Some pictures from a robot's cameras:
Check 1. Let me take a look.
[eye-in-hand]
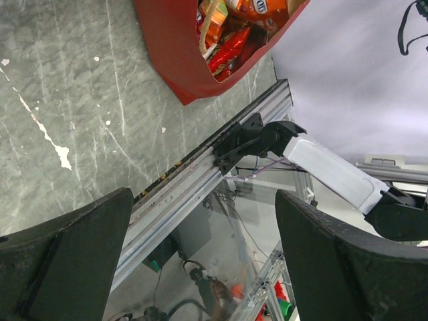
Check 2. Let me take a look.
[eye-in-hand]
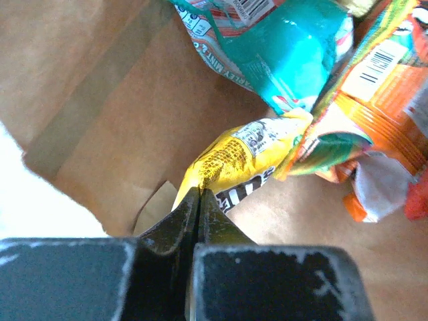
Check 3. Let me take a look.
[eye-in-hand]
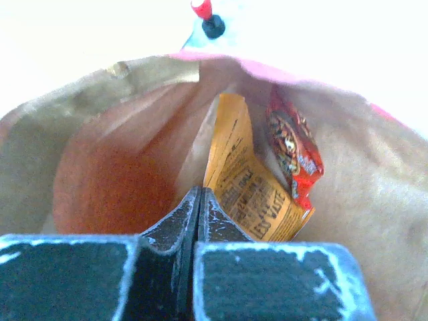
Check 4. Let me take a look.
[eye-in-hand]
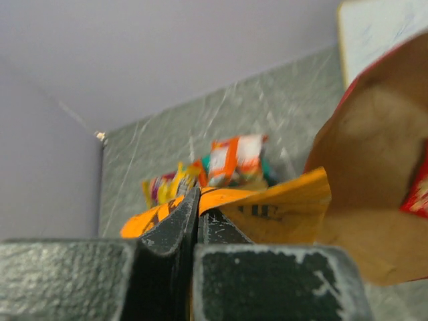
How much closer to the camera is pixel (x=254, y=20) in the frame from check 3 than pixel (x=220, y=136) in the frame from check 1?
136 mm
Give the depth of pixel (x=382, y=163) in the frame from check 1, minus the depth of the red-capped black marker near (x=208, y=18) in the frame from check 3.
310 mm
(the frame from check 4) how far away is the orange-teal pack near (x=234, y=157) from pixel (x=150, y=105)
roughly 383 mm
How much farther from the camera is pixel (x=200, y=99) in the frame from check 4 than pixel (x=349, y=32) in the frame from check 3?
401 mm
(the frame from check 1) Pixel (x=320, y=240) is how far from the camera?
roughly 92 mm
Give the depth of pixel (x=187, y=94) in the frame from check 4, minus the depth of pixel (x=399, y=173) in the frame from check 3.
504 mm
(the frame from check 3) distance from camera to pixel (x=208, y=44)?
roughly 499 mm
